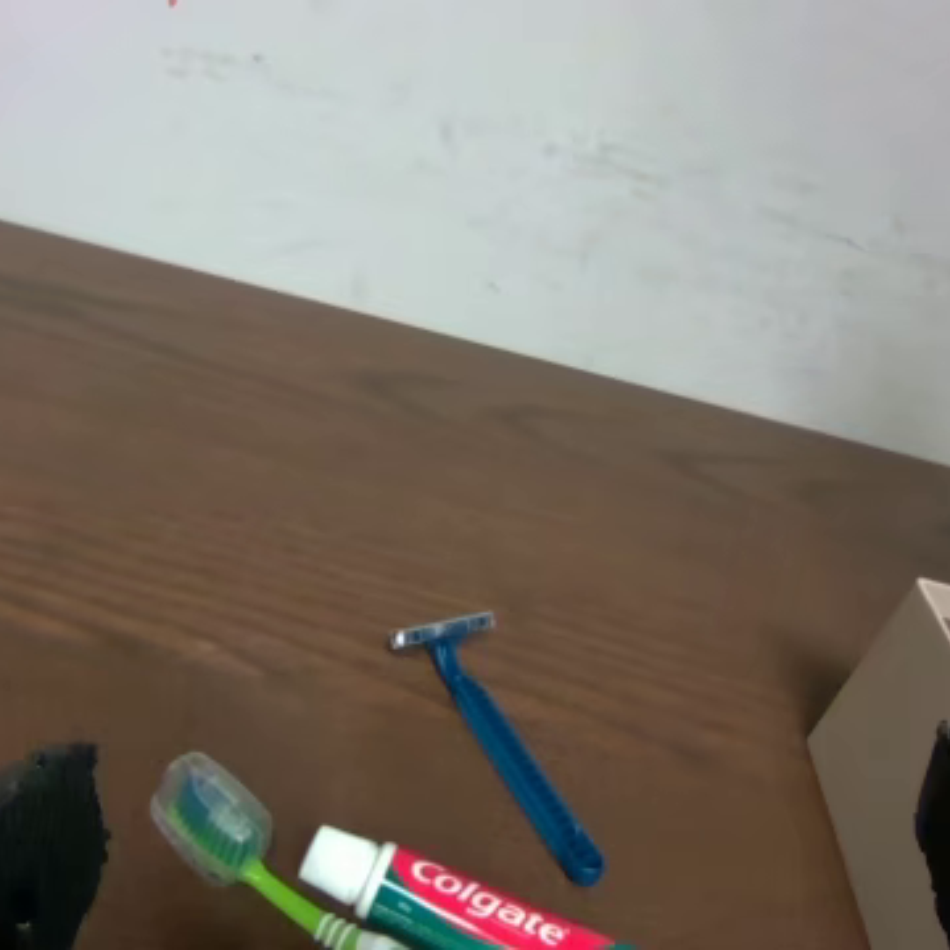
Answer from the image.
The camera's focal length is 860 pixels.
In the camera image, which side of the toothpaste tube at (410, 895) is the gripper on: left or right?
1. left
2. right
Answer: 2
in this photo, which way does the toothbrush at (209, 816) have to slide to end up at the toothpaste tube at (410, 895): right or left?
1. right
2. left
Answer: 1
